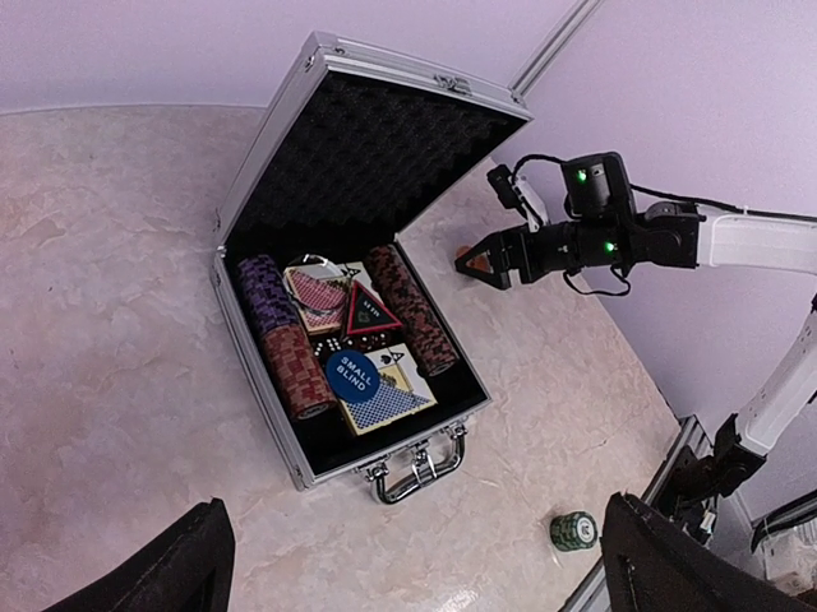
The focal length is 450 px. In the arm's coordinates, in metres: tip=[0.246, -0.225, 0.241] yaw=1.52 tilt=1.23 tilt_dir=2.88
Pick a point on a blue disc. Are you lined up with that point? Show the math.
Blue disc: pixel (352, 376)
Where the gripper would land, going straight down: (235, 585)
Error right in the image ≈ 0.065 m
Error up in the image ≈ 0.175 m
Image right, in the arm's axes = (cos(yaw), sin(yaw)) = (cos(1.52), sin(1.52)) = (0.051, 0.999)
Image up, in the arm's axes = (-sin(yaw), cos(yaw)) = (-0.999, 0.051)
Move = error right × image right + error up × image up = 0.065 × (0.051, 0.999) + 0.175 × (-0.999, 0.051) = (-0.172, 0.074) m
Goal = tip + move = (0.246, -0.225) + (-0.172, 0.074) = (0.074, -0.151) m
Distance to move = √((-0.172)² + 0.074²) = 0.187 m
Lined up (within 0.02 m)? 0.187 ≥ 0.02, so no
